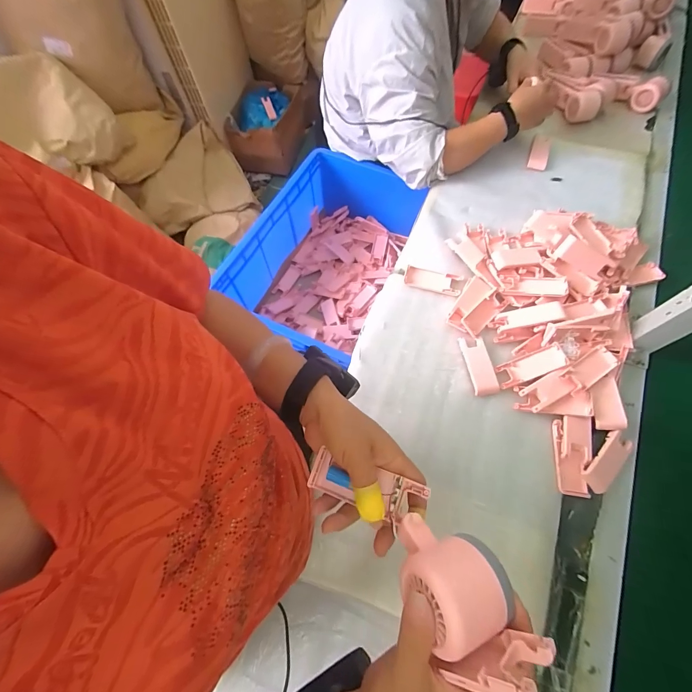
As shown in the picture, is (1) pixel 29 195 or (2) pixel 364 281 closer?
(1) pixel 29 195

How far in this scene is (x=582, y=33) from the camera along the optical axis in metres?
0.897

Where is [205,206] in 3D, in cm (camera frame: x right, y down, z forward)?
(-60.8, -60.1, 145.0)

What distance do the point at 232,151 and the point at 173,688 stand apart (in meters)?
1.854

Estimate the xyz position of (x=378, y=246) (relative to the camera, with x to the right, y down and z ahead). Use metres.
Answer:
(0.097, -0.292, 0.988)

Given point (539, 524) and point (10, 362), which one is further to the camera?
point (539, 524)

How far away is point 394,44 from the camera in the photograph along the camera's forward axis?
0.607m

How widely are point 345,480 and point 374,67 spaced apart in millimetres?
747

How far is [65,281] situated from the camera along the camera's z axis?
0.169 m

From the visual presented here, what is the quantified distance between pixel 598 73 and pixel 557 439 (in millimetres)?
953

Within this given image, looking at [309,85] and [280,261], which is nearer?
[280,261]

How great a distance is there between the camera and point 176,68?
125.3cm

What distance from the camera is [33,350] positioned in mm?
156

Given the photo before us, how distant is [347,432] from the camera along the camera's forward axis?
0.974ft

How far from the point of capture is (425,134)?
2.217ft

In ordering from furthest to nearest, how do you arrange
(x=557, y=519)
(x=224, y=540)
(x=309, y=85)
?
(x=309, y=85), (x=557, y=519), (x=224, y=540)

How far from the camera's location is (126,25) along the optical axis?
1.094 m

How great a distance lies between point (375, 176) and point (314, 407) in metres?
0.775

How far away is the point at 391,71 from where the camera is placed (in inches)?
24.90

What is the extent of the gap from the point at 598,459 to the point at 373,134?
0.737 metres

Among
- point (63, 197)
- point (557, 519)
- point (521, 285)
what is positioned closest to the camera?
point (63, 197)

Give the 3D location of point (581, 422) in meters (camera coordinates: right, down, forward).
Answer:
(0.355, 0.116, 0.506)

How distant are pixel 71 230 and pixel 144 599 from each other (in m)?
0.210
